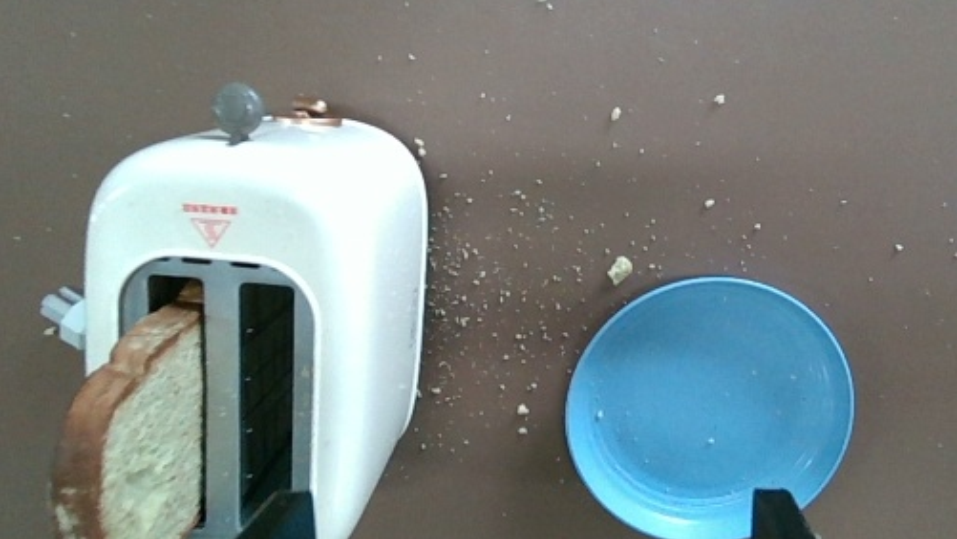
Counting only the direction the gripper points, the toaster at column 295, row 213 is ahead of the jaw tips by 0.166 metres.
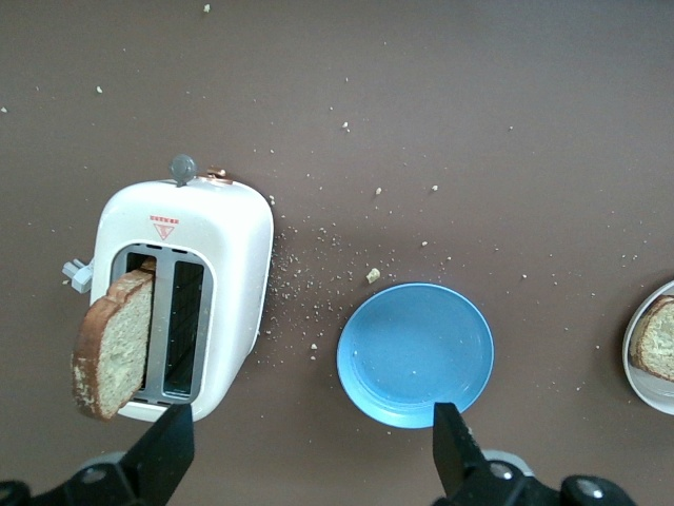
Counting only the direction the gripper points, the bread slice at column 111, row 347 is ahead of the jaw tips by 0.139 metres.
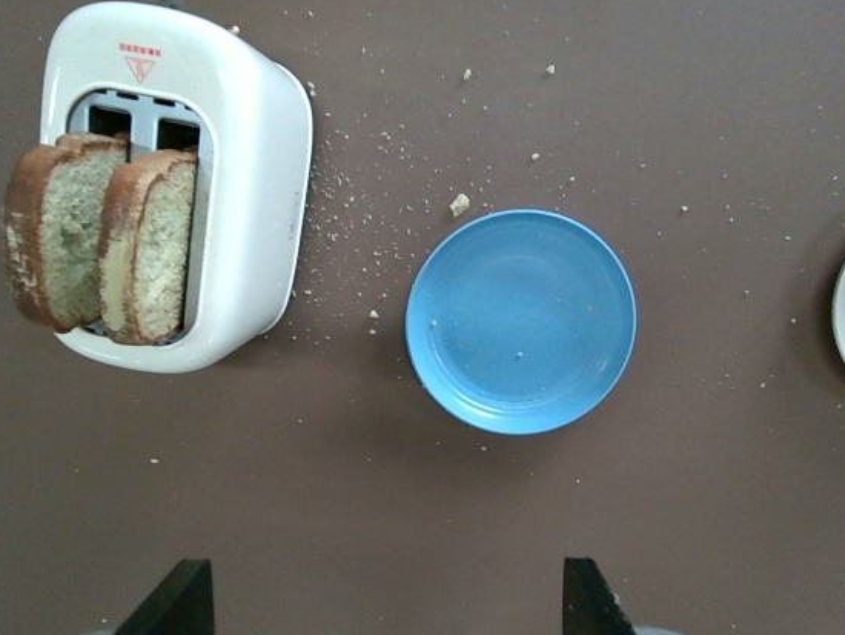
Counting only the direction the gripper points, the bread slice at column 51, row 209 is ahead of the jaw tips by 0.147 metres.
